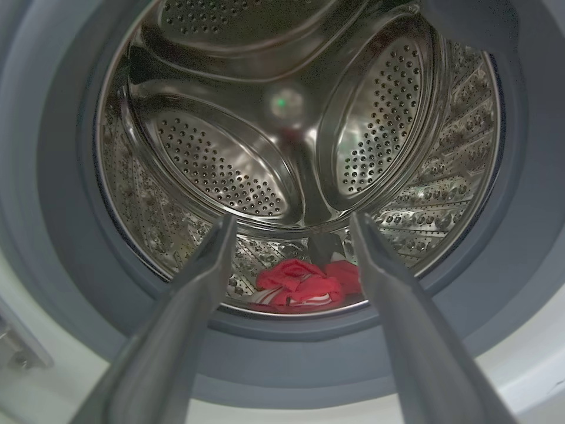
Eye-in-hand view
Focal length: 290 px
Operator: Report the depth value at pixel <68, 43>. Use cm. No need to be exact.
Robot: 11 centimetres
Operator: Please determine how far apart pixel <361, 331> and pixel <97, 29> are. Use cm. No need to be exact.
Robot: 29 centimetres
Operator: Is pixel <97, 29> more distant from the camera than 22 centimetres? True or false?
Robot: false
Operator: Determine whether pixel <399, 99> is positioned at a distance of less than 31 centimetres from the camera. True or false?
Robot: false
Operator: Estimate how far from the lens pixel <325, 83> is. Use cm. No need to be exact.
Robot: 47 centimetres
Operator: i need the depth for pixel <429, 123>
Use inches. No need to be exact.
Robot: 20 inches
